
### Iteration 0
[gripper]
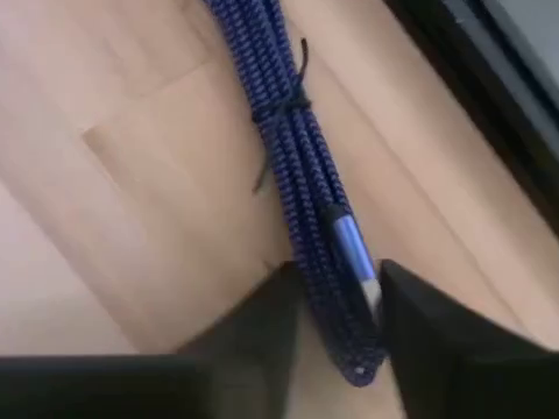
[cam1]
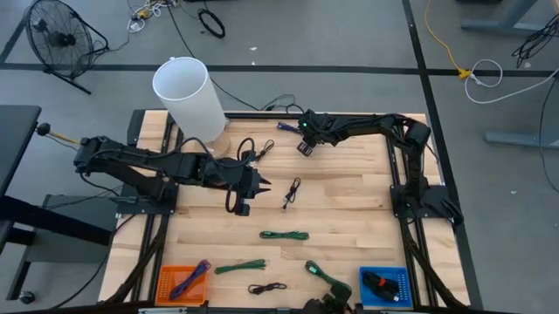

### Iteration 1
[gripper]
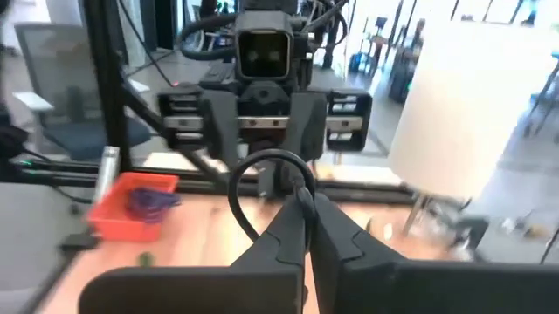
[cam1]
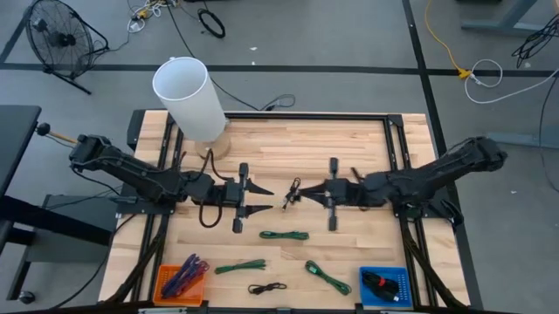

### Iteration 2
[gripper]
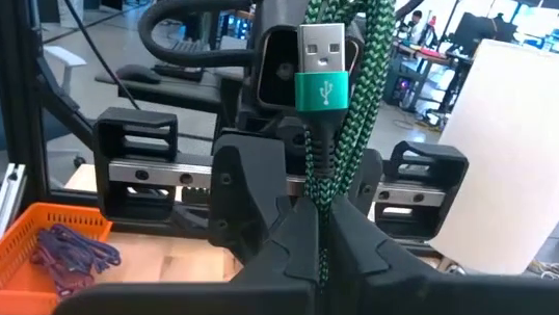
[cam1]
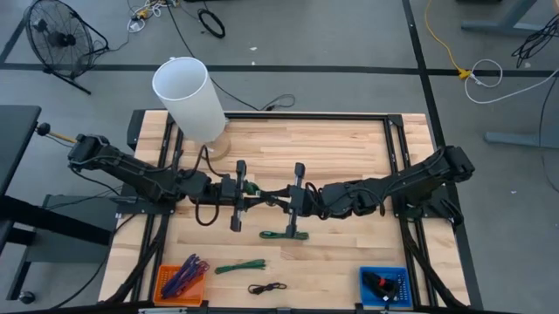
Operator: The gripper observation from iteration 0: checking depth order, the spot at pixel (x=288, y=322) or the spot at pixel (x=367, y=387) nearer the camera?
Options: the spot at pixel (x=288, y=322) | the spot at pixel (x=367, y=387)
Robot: the spot at pixel (x=288, y=322)
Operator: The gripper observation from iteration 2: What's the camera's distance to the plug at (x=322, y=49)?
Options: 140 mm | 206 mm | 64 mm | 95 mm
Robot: 95 mm
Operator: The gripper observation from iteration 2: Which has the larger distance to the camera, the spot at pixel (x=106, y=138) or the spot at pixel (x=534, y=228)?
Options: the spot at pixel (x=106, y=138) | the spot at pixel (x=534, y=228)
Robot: the spot at pixel (x=534, y=228)
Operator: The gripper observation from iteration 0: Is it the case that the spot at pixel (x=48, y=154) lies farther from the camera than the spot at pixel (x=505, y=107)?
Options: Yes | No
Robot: No
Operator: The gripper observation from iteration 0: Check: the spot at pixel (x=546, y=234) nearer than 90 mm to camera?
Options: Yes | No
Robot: No
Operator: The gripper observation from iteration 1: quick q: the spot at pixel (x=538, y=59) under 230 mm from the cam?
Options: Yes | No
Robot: No
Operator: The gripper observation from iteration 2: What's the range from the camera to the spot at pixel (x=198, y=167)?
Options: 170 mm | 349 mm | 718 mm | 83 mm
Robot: 170 mm
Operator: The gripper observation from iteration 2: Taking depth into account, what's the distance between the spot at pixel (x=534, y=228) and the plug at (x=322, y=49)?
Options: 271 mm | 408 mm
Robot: 408 mm
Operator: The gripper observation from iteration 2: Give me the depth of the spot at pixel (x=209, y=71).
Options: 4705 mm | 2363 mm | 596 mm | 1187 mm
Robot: 1187 mm
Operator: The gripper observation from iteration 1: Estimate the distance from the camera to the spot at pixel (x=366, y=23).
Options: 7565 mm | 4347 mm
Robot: 4347 mm
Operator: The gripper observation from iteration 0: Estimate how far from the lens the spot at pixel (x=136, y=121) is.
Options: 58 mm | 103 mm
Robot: 103 mm
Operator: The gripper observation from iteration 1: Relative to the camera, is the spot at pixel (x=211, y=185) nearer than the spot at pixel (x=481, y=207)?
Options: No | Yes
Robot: Yes
